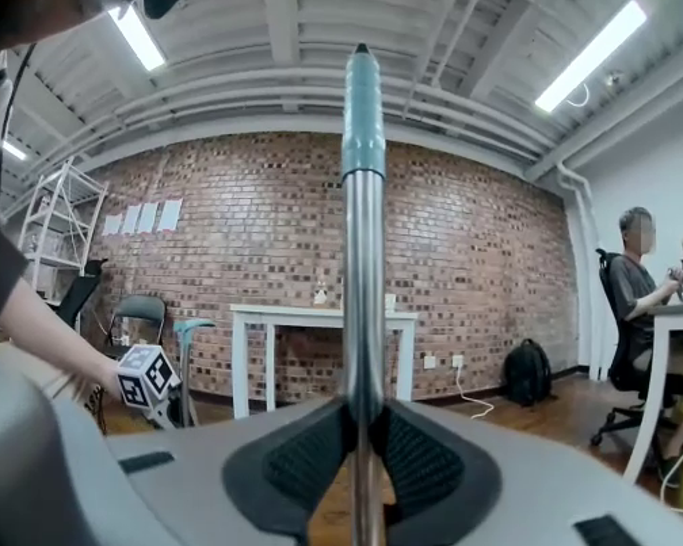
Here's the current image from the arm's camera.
Operator: Could you estimate how much farther the spot at (319, 128) is from the camera than the spot at (236, 355)?
A. 190 cm B. 99 cm
Robot: B.
Operator: Estimate the true distance between the spot at (224, 156) and the spot at (236, 355).
A. 279 cm B. 183 cm
Robot: B.
Operator: depth from camera for the spot at (193, 164)
A. 169 cm B. 16 cm C. 77 cm D. 35 cm
Robot: A.
Operator: What's the depth of the spot at (432, 319) in this frame?
A. 307 cm B. 69 cm C. 145 cm D. 33 cm
Robot: C.
Operator: Give the depth of the spot at (235, 165) relative to the camera.
A. 168 cm B. 272 cm
Robot: A.
